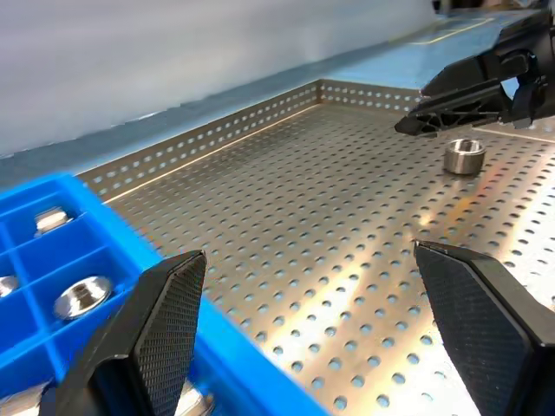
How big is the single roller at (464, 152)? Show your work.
Physical span ≈ 3.8 cm
Endpoints: (461, 175), (466, 139)
Span in the image = √((466 − 461)² + (175 − 139)²) = 36 px
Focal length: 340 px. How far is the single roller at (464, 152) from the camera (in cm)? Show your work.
Depth = focal length × physical span / span in the image = 340 × 3.8 / 36 = 35.9 cm
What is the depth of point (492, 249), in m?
0.258
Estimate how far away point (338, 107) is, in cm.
56.0
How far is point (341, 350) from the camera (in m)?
0.198
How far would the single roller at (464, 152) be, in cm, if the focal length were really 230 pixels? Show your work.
Depth = focal length × physical span / span in the image = 230 × 3.8 / 36 = 24.3 cm
